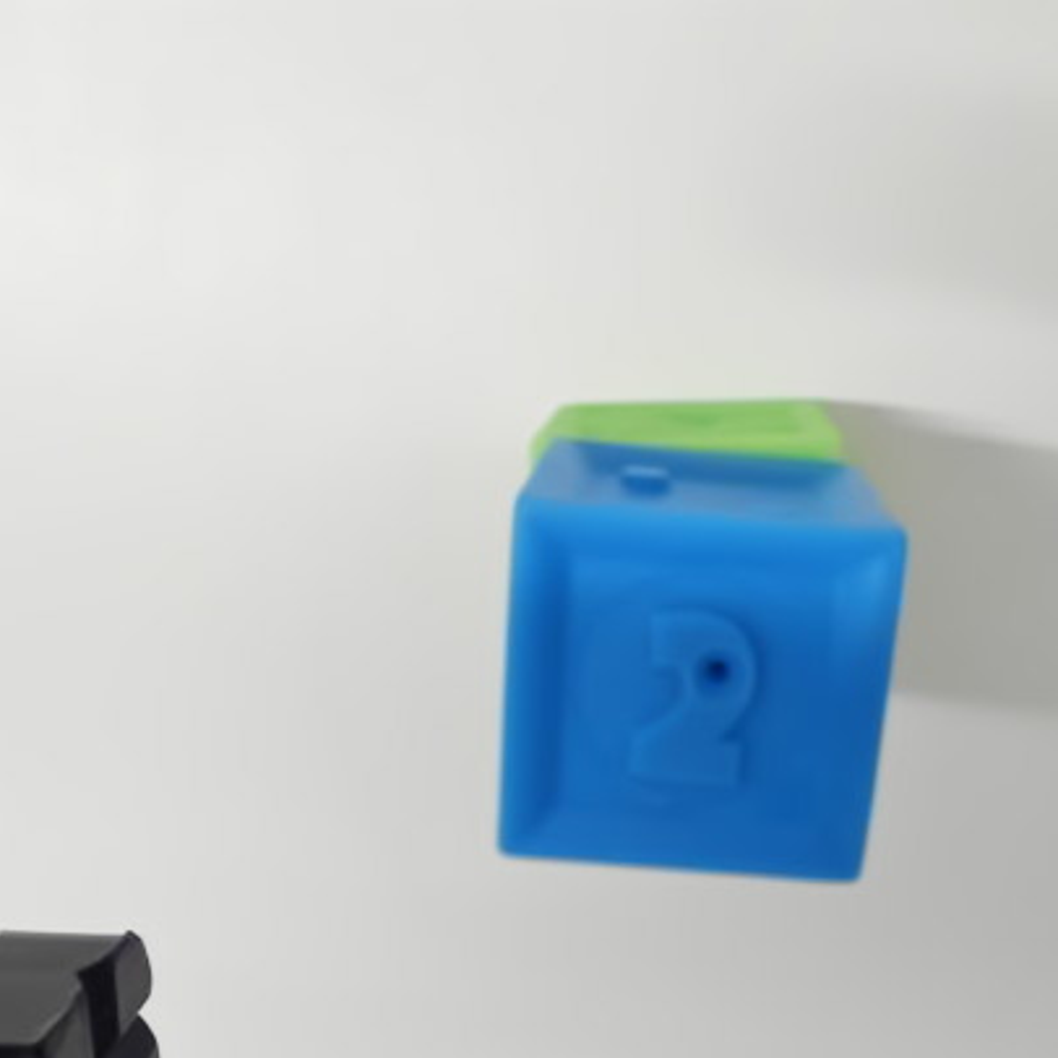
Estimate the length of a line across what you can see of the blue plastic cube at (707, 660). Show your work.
True size ≈ 5.2 cm
Edges: (509, 644), (891, 676)
Apparent size = sqrt((891 - 509)^2 + (676 - 644)^2) = 383 px
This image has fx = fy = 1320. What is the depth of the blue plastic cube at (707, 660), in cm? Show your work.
Depth = focal length * true size / apparent size = 1320 * 5.2 / 383 = 17.9 cm
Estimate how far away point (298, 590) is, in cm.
28.1
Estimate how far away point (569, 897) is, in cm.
30.1
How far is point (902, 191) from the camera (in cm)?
25.8
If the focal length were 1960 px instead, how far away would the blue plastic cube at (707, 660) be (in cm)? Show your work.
Depth = focal length * true size / apparent size = 1960 * 5.2 / 383 = 26.6 cm
